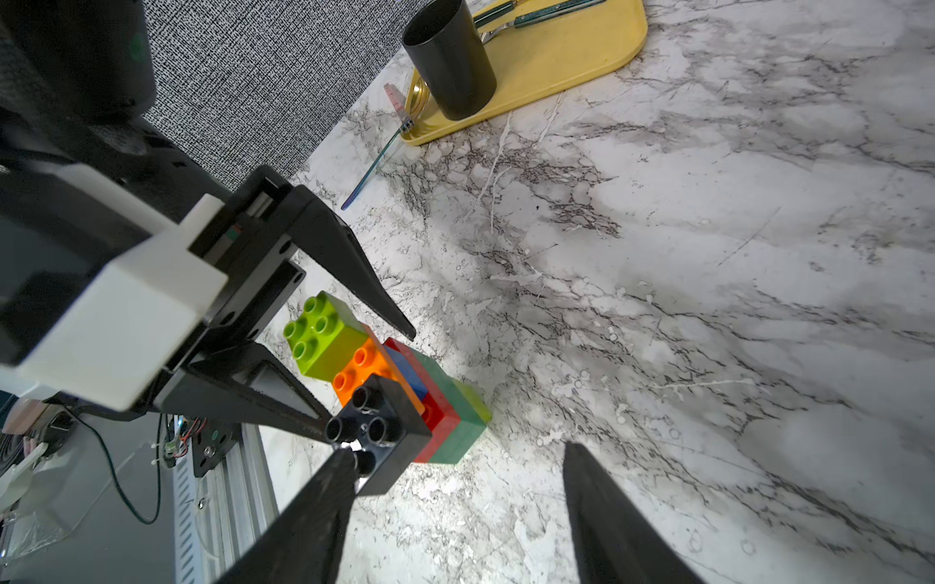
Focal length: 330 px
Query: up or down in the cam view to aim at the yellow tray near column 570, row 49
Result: Up.
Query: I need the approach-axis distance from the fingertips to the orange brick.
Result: About 7.1 centimeters.
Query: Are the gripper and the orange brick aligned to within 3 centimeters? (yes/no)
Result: No.
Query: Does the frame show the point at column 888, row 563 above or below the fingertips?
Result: Below.
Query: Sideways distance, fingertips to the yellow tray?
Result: Right: 12.9 centimeters.
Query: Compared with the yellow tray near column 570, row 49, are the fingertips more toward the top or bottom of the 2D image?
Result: Bottom.
